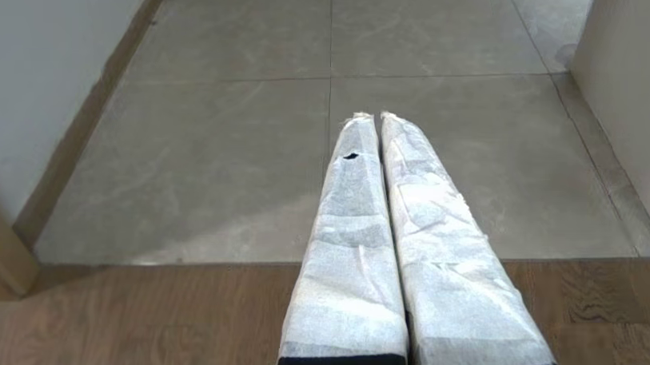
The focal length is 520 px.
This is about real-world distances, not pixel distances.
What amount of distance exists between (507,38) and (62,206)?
1304 millimetres

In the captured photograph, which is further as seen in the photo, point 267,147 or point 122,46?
point 122,46

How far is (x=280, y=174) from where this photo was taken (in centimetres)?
120.0

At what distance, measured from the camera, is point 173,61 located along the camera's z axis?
1.54m

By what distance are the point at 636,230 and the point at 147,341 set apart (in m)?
0.97

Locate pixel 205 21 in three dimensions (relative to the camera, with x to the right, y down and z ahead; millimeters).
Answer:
(-395, -531, 1703)

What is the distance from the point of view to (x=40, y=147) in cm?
113.4

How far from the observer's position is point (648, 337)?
89.9 centimetres

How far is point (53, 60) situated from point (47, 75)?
4.4 cm

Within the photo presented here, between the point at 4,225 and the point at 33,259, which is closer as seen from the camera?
the point at 4,225

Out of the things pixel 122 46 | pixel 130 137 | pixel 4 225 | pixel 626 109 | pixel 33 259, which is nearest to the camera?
pixel 4 225

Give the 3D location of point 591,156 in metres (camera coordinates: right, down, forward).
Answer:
(0.621, -0.061, 1.202)

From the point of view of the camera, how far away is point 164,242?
1080 millimetres

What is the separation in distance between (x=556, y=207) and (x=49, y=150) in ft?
3.68

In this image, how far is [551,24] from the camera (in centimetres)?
161.3

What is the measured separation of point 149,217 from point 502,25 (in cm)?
120.3

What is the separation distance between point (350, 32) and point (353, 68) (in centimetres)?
19.7

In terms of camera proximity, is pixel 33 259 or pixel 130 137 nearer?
pixel 33 259

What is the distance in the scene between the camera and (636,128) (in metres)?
1.10

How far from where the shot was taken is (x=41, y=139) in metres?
1.14

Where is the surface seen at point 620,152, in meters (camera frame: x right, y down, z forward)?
(0.677, -0.069, 1.177)

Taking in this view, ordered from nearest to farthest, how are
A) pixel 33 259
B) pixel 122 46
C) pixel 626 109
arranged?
pixel 33 259 < pixel 626 109 < pixel 122 46

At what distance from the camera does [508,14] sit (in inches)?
65.48
